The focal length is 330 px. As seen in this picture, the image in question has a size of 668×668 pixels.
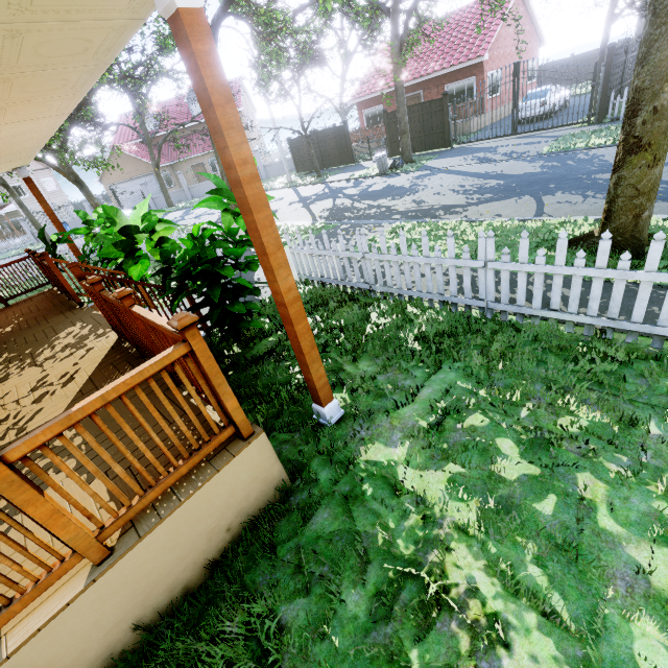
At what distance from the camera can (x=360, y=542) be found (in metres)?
2.50

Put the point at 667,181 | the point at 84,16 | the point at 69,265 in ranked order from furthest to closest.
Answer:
the point at 667,181 → the point at 69,265 → the point at 84,16

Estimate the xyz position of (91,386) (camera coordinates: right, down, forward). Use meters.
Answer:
(-2.84, 0.62, 3.91)

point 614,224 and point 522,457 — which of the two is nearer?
point 522,457

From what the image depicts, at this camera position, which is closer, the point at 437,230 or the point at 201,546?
the point at 201,546

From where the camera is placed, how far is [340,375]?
4227 millimetres

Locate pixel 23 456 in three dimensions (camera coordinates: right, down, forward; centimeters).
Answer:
(-153, 61, 165)

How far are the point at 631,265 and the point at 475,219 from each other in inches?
157

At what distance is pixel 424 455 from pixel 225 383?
184cm

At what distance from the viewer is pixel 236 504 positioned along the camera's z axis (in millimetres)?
2604

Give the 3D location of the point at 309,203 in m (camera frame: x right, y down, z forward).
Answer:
(-1.17, -6.22, 15.87)

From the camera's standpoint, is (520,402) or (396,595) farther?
(520,402)

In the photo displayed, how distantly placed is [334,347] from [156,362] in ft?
9.88

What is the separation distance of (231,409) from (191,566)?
1.17m

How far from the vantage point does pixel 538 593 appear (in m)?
1.98

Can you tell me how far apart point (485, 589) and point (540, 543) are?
49cm

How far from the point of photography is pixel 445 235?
307 inches

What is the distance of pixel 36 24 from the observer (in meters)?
2.09

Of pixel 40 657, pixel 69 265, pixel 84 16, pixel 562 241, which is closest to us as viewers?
pixel 40 657

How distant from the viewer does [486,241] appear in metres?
4.07

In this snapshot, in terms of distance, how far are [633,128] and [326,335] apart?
4983 millimetres

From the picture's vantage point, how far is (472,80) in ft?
68.1

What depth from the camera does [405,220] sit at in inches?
388
